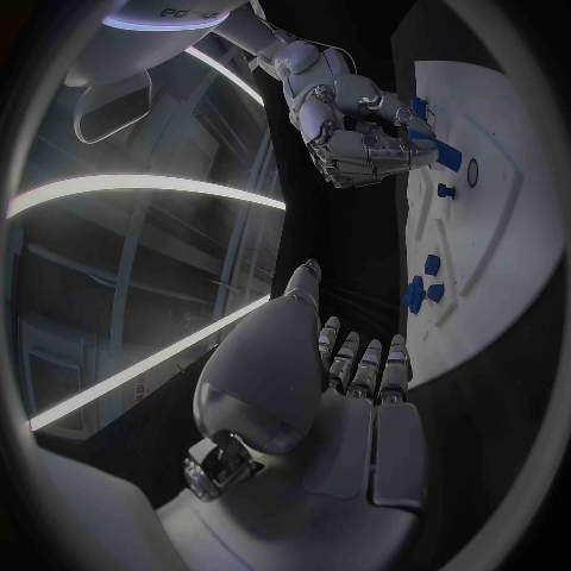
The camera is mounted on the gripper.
The distance between the camera and the point at (180, 275) comes out to 6.2 feet.
The camera sees the point at (148, 340) at a depth of 5.2 feet.
Depth-wise, of the point at (213, 157) and the point at (171, 133), the nearer is the point at (171, 133).
The estimated depth of the point at (188, 215) from the camera is 6.1 feet.
A string stretched from the point at (161, 264) to the point at (213, 157) would measure 5.1 feet.
The point at (194, 136) lies at roughly 5.9 feet from the camera.
